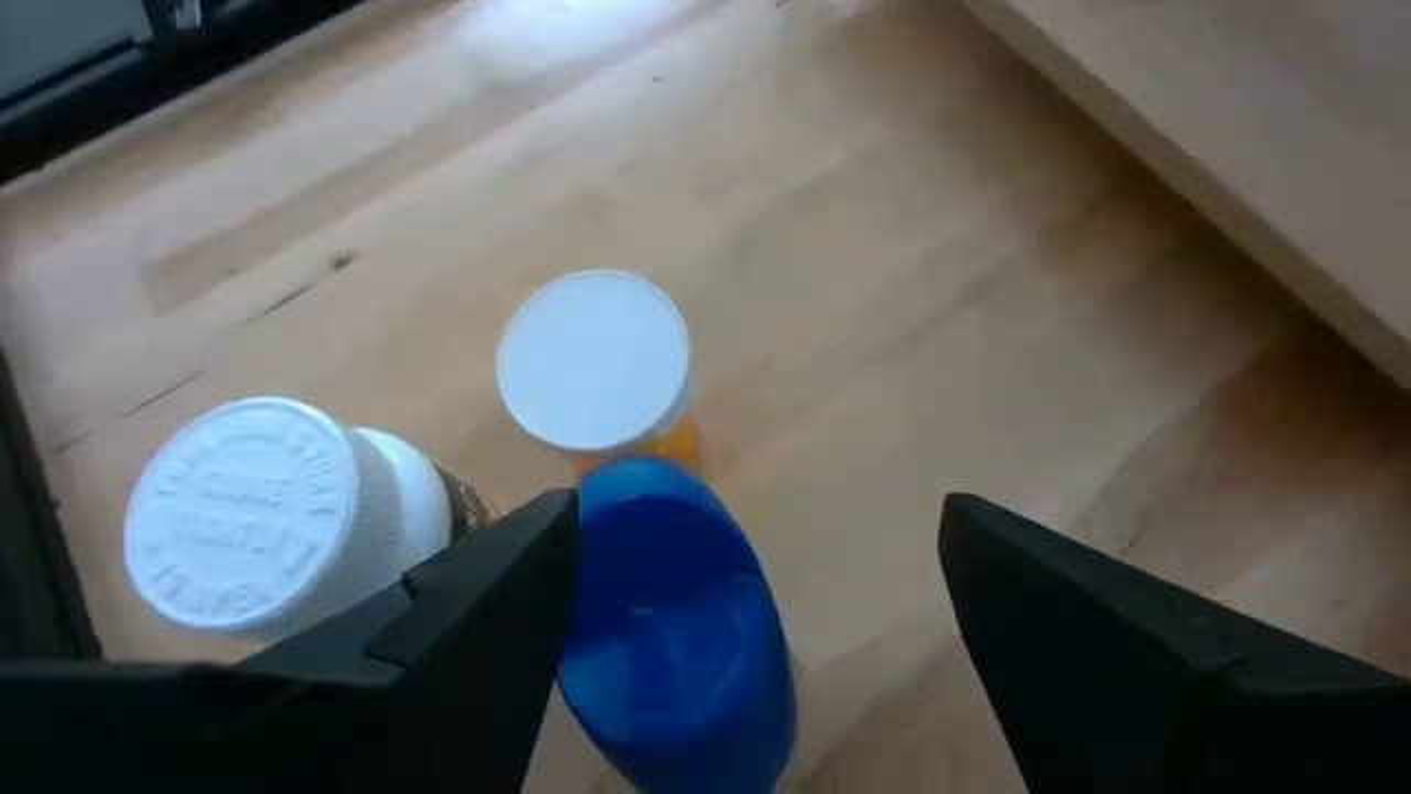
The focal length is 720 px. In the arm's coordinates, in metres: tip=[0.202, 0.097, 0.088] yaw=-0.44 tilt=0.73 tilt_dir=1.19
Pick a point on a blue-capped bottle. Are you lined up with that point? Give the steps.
Blue-capped bottle: pixel (673, 629)
Going straight down, the gripper lands at: (766, 604)
Offset right in the picture ≈ -0.016 m
Offset up in the picture ≈ -0.015 m
Picture right, in the arm's axes = (cos(yaw), sin(yaw)) = (cos(-0.44), sin(-0.44)) = (0.905, -0.426)
Picture up, in the arm's axes = (-sin(yaw), cos(yaw)) = (0.426, 0.905)
Move = offset right × picture right + offset up × picture up = -0.016 × (0.905, -0.426) + (-0.015) × (0.426, 0.905) = (-0.021, -0.007) m
Goal = tip + move = (0.202, 0.097) + (-0.021, -0.007) = (0.181, 0.090) m
Length of the move = √((-0.021)² + (-0.007)²) = 0.022 m
Lined up (within 0.02 m)? 0.022 ≥ 0.02, so no
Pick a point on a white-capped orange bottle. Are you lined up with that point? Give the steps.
White-capped orange bottle: pixel (596, 365)
Going straight down, the gripper lands at: (766, 604)
Offset right in the picture ≈ -0.038 m
Offset up in the picture ≈ 0.046 m
Picture right, in the arm's axes = (cos(yaw), sin(yaw)) = (cos(-0.44), sin(-0.44)) = (0.905, -0.426)
Picture up, in the arm's axes = (-sin(yaw), cos(yaw)) = (0.426, 0.905)
Move = offset right × picture right + offset up × picture up = -0.038 × (0.905, -0.426) + 0.046 × (0.426, 0.905) = (-0.015, 0.058) m
Goal = tip + move = (0.202, 0.097) + (-0.015, 0.058) = (0.187, 0.155) m
Length of the move = √((-0.015)² + 0.058²) = 0.060 m
Lined up (within 0.02 m)? 0.060 ≥ 0.02, so no
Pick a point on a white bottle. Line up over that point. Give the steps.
White bottle: pixel (254, 510)
Going straight down, the gripper lands at: (766, 604)
Offset right in the picture ≈ -0.092 m
Offset up in the picture ≈ 0.006 m
Picture right, in the arm's axes = (cos(yaw), sin(yaw)) = (cos(-0.44), sin(-0.44)) = (0.905, -0.426)
Picture up, in the arm's axes = (-sin(yaw), cos(yaw)) = (0.426, 0.905)
Move = offset right × picture right + offset up × picture up = -0.092 × (0.905, -0.426) + 0.006 × (0.426, 0.905) = (-0.081, 0.045) m
Goal = tip + move = (0.202, 0.097) + (-0.081, 0.045) = (0.121, 0.142) m
Length of the move = √((-0.081)² + 0.045²) = 0.093 m
Lined up already (within 0.02 m)? 0.093 ≥ 0.02, so no
